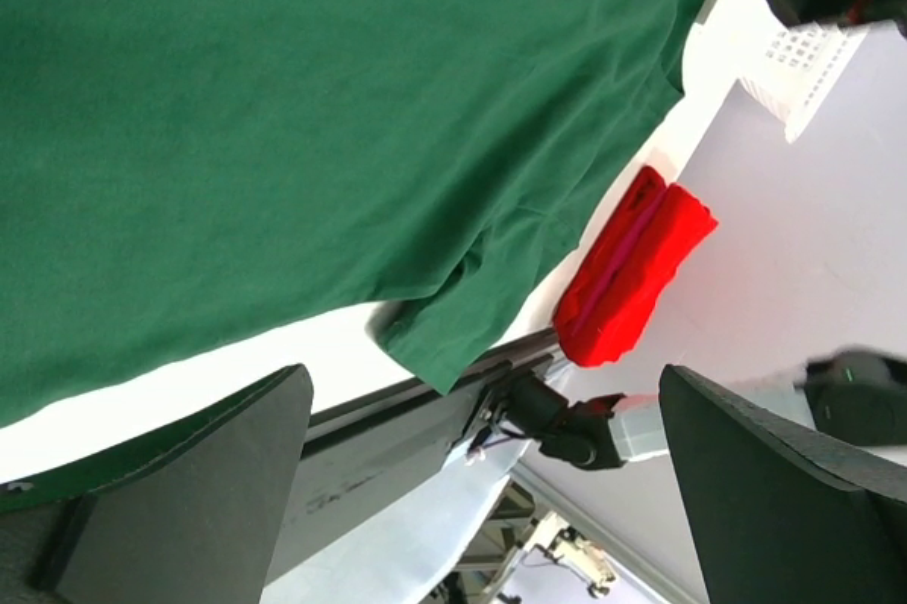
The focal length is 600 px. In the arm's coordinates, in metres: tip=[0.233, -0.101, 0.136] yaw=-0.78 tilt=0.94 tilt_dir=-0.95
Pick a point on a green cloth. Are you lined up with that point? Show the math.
Green cloth: at (264, 131)
Going straight down, the gripper lands at: (184, 173)
Gap right in the picture ~ 0.031 m
Gap up in the picture ~ -0.004 m
Picture right, in the arm's axes = (cos(yaw), sin(yaw)) = (cos(-0.78), sin(-0.78)) = (0.711, -0.703)
Picture up, in the arm's axes = (-sin(yaw), cos(yaw)) = (0.703, 0.711)
Move = gap right * picture right + gap up * picture up = 0.031 * (0.711, -0.703) + (-0.004) * (0.703, 0.711) = (0.019, -0.025) m
Target = tip + move = (0.233, -0.101) + (0.019, -0.025) = (0.252, -0.126) m
Distance to move = sqrt(0.019**2 + (-0.025)**2) = 0.031 m
Lined up (within 0.02 m)? 0.031 >= 0.02, so no
